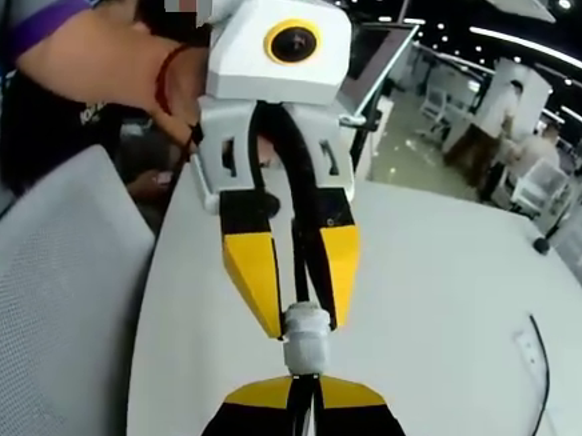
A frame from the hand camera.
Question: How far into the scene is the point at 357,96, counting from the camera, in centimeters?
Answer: roughly 56.4 cm

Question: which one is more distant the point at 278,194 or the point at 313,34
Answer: the point at 278,194

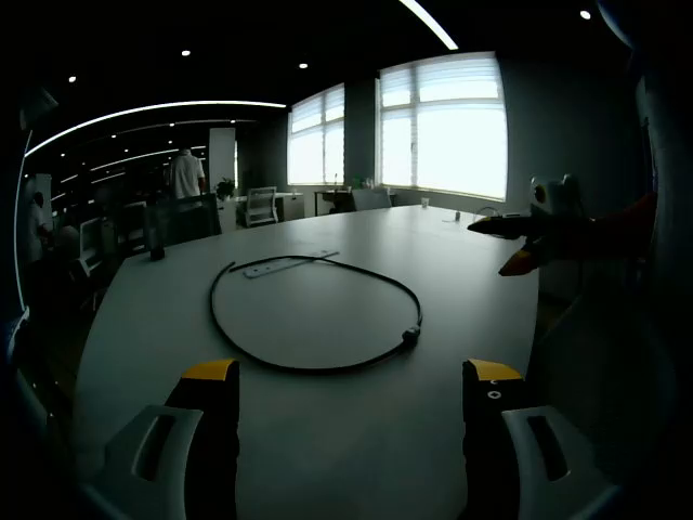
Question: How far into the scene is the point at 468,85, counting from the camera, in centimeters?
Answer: roughly 179.2 cm

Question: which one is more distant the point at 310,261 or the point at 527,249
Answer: the point at 310,261

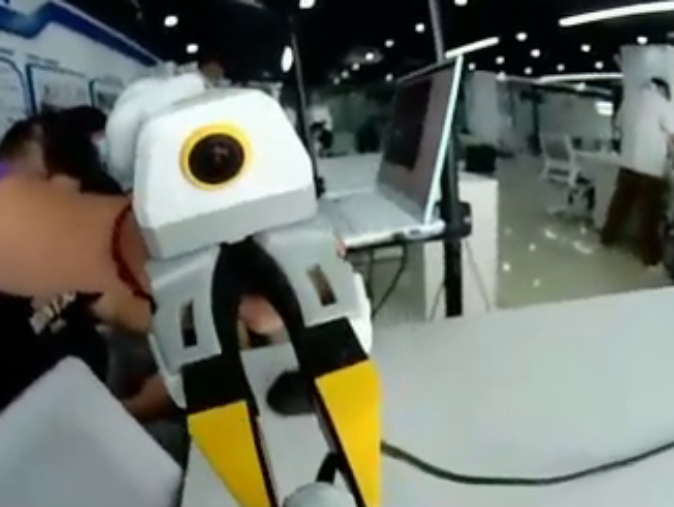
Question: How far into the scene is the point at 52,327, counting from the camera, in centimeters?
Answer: roughly 74.0 cm

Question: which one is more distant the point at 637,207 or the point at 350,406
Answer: the point at 637,207

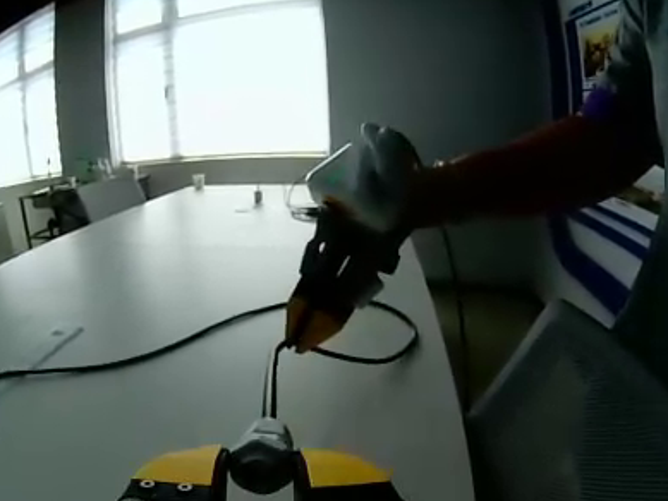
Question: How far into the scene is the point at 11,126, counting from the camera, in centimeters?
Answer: roughly 270.4 cm

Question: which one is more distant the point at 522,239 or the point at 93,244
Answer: the point at 522,239

